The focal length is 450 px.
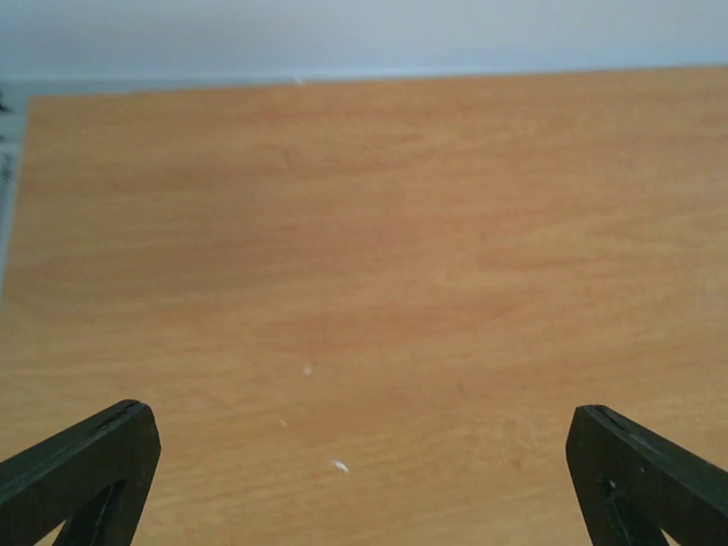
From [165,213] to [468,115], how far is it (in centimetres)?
26.3

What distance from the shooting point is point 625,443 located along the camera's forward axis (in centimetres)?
7.4

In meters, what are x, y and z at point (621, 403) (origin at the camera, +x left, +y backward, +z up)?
(-0.178, -0.300, -0.091)

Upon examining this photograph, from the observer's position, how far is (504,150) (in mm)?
379

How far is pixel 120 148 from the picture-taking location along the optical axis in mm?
337

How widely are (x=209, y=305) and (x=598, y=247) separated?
29.6 centimetres

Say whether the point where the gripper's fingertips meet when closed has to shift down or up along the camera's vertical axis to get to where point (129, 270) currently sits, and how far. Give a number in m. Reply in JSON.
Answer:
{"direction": "up", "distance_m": 0.033}

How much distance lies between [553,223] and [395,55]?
0.651 ft

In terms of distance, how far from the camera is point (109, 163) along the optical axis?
13.01 inches

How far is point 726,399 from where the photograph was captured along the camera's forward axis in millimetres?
309

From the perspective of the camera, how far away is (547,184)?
370mm

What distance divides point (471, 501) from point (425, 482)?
0.029 metres

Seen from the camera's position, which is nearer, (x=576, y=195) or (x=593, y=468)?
(x=593, y=468)

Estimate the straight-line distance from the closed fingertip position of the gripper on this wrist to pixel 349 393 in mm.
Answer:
192

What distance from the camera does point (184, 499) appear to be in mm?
247

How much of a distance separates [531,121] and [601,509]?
0.378m

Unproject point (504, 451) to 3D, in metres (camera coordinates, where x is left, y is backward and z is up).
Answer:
(-0.091, -0.279, -0.114)

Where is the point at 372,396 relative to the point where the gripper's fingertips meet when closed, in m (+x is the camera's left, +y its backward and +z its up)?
(-0.007, -0.188, -0.047)

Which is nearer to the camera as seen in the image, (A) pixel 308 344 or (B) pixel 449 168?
(A) pixel 308 344

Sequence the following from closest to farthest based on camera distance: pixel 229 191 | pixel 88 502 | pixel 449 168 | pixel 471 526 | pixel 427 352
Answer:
pixel 88 502 < pixel 471 526 < pixel 427 352 < pixel 229 191 < pixel 449 168

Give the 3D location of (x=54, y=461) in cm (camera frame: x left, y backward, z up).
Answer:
(4.7, -6.7, -2.9)

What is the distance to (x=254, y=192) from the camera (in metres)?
0.334

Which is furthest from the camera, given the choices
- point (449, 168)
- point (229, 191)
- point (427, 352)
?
point (449, 168)

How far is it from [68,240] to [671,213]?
469 mm

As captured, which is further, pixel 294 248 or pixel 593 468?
pixel 294 248

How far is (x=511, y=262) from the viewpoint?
335 millimetres

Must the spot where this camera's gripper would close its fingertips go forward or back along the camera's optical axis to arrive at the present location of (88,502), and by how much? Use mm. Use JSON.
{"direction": "back", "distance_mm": 19}
